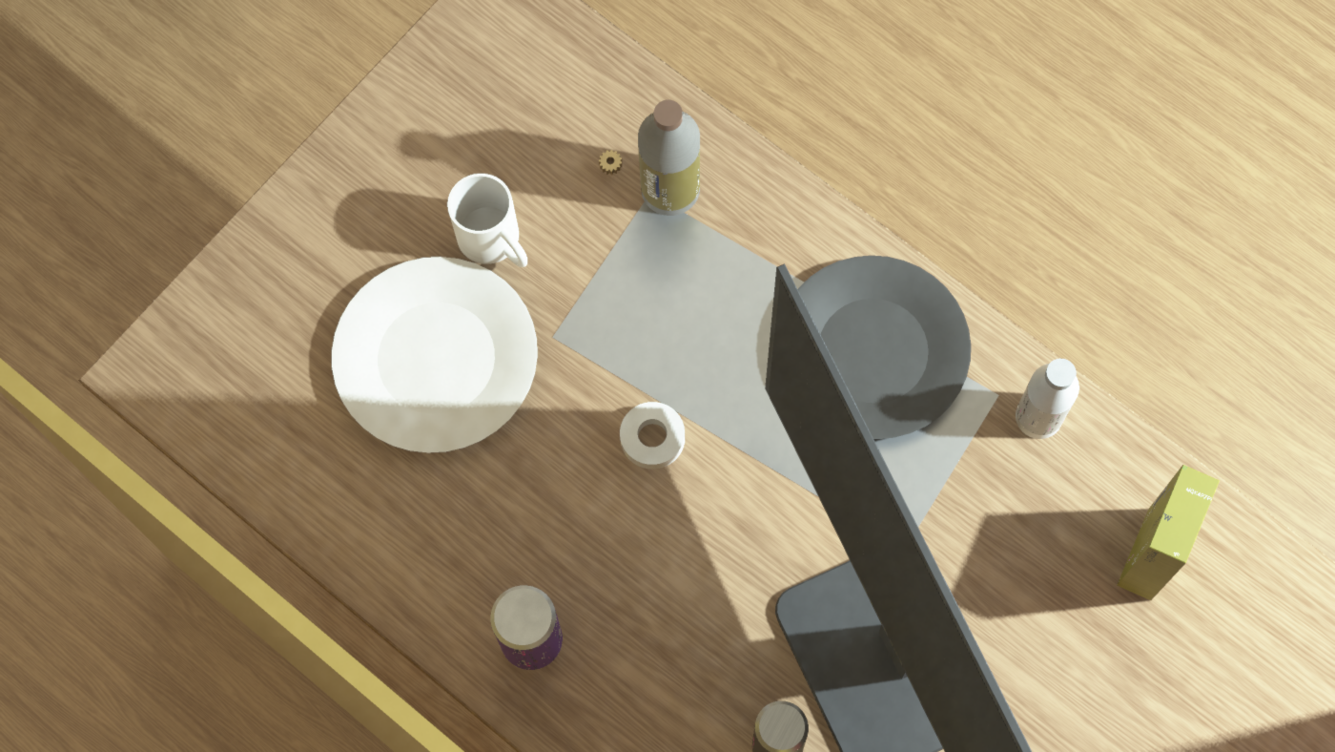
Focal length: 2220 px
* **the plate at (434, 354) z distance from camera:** 2.4m
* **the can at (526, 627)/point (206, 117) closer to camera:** the can at (526, 627)
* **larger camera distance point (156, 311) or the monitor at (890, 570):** point (156, 311)
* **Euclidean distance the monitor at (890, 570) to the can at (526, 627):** 0.4m
